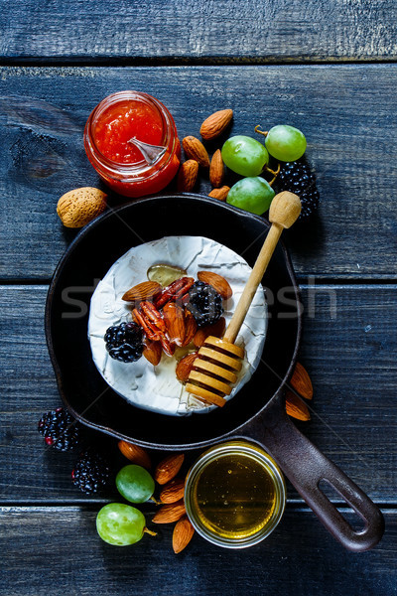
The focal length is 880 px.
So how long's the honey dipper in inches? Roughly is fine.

around 5 in

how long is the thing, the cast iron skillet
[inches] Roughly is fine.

around 11 in

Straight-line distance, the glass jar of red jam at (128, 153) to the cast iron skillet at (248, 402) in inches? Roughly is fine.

around 7 in

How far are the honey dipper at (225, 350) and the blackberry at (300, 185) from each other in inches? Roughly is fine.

around 5 in

